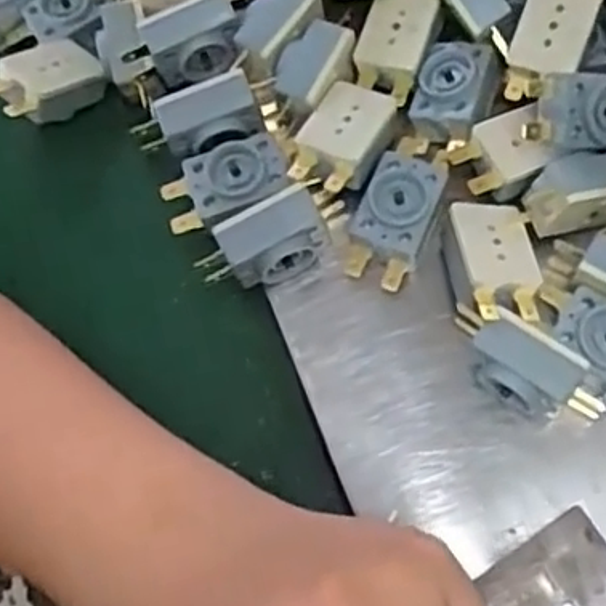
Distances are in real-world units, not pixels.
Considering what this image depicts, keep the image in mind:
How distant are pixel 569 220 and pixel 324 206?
0.297ft

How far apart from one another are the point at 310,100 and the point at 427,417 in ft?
0.410

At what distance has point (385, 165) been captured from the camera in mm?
338

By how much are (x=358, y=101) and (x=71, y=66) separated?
0.133 metres

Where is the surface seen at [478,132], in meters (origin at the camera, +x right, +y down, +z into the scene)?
(0.066, -0.064, 0.335)

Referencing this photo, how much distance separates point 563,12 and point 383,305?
12.9 cm

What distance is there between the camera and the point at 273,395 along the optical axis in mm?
357

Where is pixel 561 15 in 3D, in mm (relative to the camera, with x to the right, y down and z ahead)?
(97, -108, 327)

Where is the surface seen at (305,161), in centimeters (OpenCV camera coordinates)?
(0.1, -5.3, 33.9)

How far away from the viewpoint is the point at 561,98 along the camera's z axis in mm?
308

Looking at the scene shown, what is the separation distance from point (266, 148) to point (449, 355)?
0.104 metres

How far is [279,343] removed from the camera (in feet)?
1.169

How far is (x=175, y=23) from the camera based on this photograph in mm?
361

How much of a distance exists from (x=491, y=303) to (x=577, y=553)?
8.4cm

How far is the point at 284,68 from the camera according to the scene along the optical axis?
0.348 meters

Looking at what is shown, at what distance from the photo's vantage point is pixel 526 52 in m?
0.332

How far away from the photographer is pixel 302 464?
34.4 centimetres

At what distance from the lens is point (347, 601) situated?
21.5 cm
